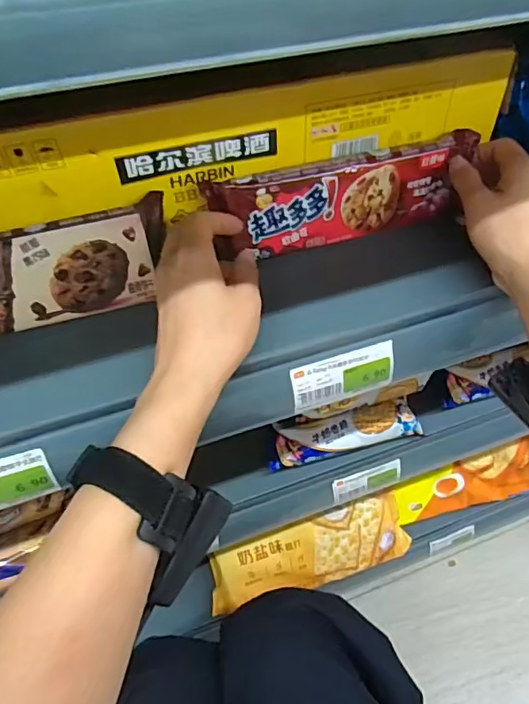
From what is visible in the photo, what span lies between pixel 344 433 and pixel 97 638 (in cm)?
35.7

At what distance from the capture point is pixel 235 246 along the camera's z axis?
39.9 cm

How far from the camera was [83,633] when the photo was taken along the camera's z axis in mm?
228

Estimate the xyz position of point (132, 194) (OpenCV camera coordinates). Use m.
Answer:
(-0.093, -0.111, 0.377)

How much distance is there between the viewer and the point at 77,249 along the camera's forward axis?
0.361m

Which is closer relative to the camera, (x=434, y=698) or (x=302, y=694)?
(x=302, y=694)

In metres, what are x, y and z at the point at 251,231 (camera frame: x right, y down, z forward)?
(-0.009, -0.091, 0.397)

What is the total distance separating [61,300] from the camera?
1.222 feet

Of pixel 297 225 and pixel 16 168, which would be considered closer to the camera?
pixel 16 168

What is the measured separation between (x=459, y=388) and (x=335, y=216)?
28.3cm

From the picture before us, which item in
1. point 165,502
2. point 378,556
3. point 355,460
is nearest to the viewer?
point 165,502

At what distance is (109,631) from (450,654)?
2.510 feet

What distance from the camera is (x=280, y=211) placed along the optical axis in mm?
394

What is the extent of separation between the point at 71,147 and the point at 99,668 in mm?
297

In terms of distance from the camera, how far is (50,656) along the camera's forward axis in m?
0.218

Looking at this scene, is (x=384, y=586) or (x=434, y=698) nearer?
(x=434, y=698)

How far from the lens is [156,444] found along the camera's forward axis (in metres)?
0.271

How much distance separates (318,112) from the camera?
0.377 m

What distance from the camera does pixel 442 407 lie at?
0.590 meters

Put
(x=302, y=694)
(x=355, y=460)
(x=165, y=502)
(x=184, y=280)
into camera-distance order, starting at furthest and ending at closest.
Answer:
1. (x=355, y=460)
2. (x=302, y=694)
3. (x=184, y=280)
4. (x=165, y=502)

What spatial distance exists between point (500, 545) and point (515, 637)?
0.149 m

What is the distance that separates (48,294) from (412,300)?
0.861 feet

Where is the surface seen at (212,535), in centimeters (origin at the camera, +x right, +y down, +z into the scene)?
(-3.2, 11.3, 32.1)
